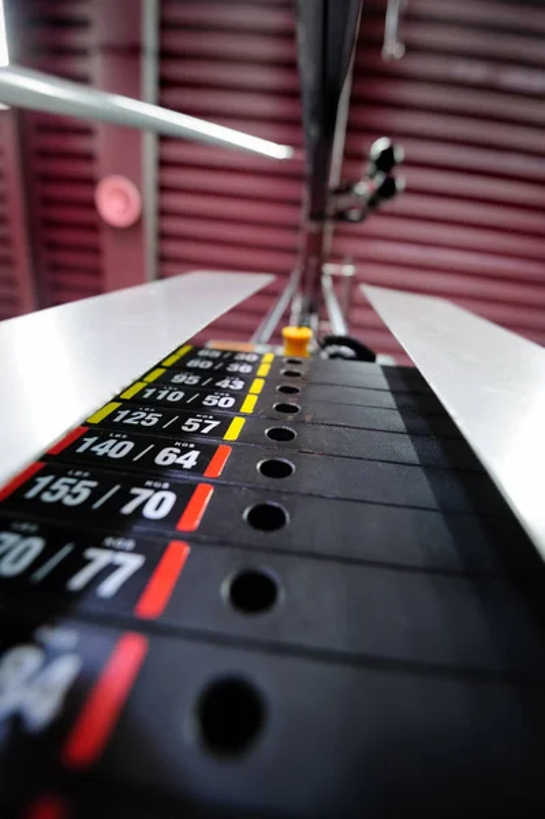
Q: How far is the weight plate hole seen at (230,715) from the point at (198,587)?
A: A straight line from the weight plate hole seen at (230,715) to the point at (198,587) would be 19 mm long.
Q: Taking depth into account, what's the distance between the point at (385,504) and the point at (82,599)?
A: distance from the point at (385,504) to the point at (82,599) is roughly 59 mm
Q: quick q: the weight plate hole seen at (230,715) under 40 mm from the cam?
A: No
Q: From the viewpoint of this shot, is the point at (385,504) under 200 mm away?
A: Yes
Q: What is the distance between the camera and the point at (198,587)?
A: From where the picture was taken, the point at (198,587) is about 86 mm away.
